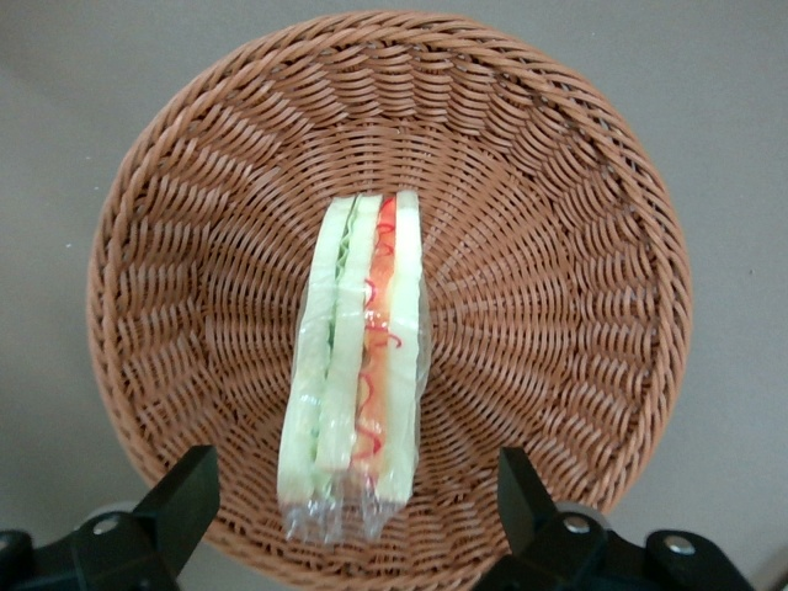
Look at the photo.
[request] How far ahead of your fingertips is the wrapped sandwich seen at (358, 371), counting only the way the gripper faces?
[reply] approx. 2.2 cm
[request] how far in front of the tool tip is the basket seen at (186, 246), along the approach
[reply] approx. 10.9 cm
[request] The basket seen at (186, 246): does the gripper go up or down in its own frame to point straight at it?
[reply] up
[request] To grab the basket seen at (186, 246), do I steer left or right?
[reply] left
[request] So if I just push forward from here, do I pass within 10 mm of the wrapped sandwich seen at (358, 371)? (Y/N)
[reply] N
